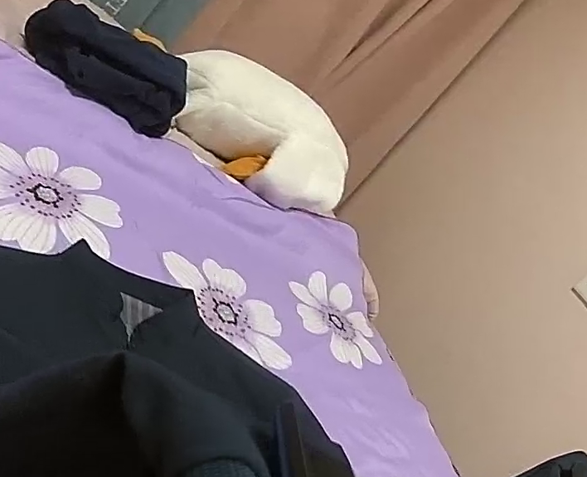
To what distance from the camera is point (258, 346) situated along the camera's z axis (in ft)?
2.347

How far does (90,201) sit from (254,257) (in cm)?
35.6

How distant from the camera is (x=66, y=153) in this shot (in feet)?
2.429

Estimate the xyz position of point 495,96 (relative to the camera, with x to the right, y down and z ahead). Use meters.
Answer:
(0.744, -0.529, 1.730)

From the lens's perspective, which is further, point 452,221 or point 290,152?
point 452,221

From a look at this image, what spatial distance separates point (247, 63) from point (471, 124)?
99.9 cm

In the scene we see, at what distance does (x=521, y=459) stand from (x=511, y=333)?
35.2 cm

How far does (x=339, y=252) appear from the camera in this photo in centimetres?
117.3

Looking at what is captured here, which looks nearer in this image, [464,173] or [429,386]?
[429,386]

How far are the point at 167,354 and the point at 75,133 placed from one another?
1.476 ft

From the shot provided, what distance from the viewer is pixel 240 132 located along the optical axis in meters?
1.040

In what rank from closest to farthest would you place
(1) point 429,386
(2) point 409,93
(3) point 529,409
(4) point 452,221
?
(3) point 529,409
(1) point 429,386
(4) point 452,221
(2) point 409,93

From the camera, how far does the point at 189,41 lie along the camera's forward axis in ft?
4.897

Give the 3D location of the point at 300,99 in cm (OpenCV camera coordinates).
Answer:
(1.9, -31.4, 112.2)

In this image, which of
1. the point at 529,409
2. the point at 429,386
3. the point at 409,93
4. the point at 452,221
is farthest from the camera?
the point at 409,93

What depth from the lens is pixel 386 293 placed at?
5.544 feet

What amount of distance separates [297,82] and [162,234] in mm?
1087

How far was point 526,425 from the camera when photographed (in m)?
1.161

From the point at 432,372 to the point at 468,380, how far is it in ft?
0.420

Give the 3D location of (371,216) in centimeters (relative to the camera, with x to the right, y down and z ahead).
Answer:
(29.3, -8.6, 190.1)

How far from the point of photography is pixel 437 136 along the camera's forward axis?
72.71 inches

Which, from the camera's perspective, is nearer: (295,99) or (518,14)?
(295,99)

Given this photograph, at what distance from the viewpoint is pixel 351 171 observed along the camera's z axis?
197.0cm
